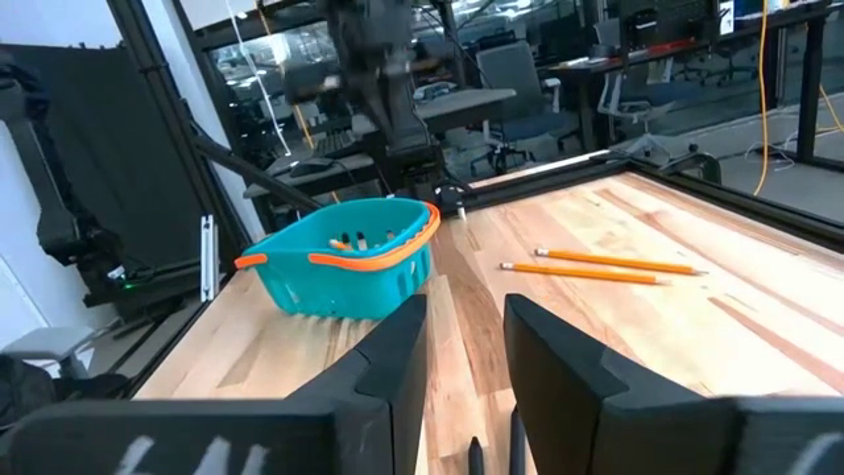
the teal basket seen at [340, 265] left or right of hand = left
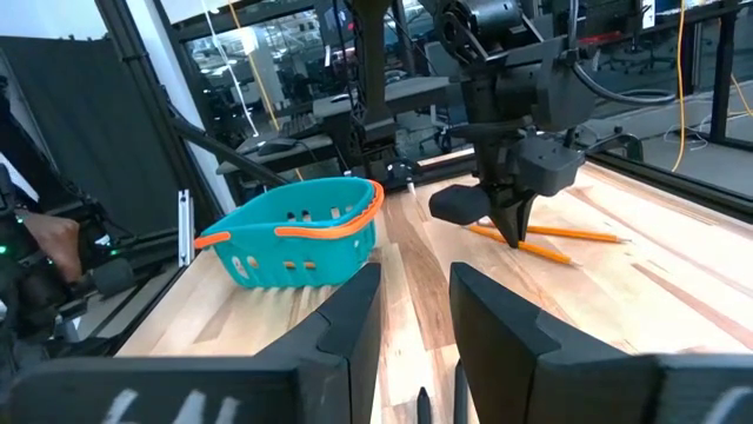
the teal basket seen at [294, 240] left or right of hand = left
